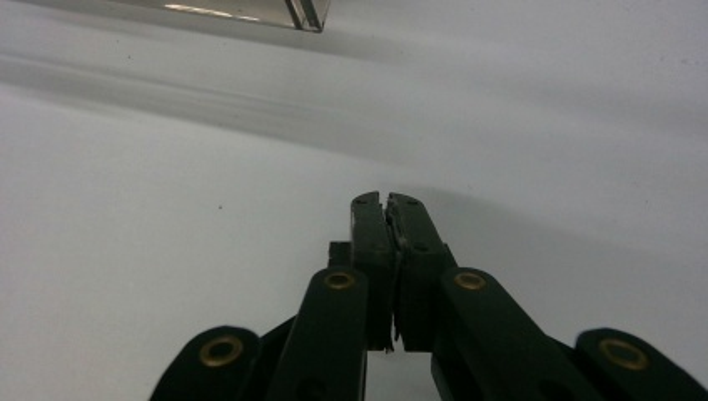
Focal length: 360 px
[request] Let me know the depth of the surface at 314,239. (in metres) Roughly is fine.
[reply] Looks like 0.13 metres.
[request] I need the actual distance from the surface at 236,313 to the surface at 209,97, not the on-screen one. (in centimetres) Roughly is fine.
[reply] It's about 9 centimetres.
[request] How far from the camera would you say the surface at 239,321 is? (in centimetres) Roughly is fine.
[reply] The depth is 13 centimetres.
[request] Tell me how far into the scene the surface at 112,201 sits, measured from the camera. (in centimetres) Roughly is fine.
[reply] The depth is 14 centimetres.
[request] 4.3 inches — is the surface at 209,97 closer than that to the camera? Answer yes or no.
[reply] No
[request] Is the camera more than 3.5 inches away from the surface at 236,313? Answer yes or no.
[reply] Yes
